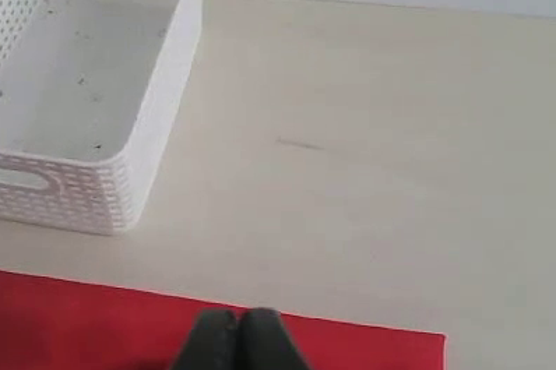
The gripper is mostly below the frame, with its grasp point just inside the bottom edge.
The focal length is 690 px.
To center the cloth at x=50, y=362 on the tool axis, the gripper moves 9.4 centimetres left and 14.7 centimetres down.
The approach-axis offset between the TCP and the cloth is 20.3 centimetres.
